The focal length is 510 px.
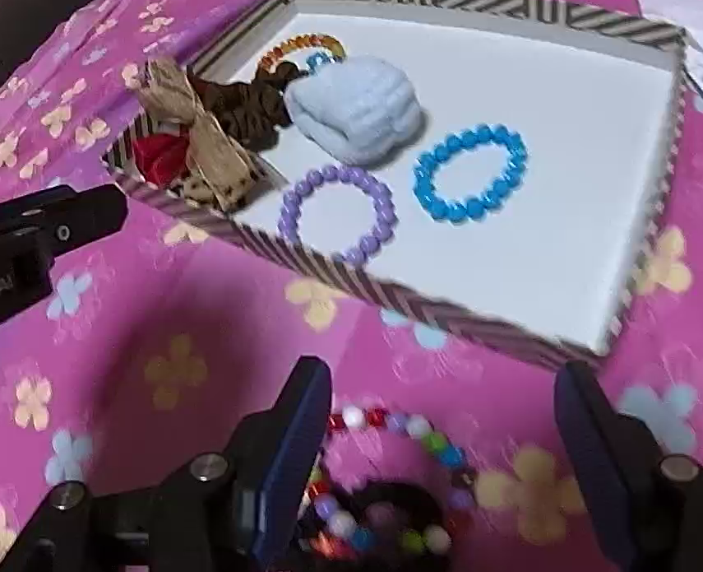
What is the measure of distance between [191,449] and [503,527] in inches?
5.72

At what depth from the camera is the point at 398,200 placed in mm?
264

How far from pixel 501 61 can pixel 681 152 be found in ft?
0.444

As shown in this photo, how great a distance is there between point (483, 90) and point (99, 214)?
9.24 inches

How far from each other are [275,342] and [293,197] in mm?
85

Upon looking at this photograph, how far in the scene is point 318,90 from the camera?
27.9 centimetres

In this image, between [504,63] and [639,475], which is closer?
[639,475]

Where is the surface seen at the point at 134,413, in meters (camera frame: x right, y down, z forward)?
(-0.118, 0.069, 0.247)

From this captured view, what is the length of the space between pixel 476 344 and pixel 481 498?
0.067 meters

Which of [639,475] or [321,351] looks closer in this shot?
[639,475]

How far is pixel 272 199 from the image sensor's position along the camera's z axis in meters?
0.291

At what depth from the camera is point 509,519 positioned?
0.172 m

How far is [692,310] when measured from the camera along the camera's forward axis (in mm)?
186

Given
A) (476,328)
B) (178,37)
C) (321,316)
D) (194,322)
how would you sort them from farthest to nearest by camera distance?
(178,37)
(194,322)
(321,316)
(476,328)

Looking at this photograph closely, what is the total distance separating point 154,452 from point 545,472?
0.183m

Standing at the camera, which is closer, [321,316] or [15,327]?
[321,316]

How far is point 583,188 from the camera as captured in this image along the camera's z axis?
0.234 m

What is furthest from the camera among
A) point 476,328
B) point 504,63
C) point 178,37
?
point 178,37

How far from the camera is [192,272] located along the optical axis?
0.284 meters

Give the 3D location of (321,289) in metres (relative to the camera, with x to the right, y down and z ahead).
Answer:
(-0.015, 0.002, 0.252)

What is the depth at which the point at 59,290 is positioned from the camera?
31.6 centimetres

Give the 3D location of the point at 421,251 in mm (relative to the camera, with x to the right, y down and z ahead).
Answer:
(34, -17, 243)

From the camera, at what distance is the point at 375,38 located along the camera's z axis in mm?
353
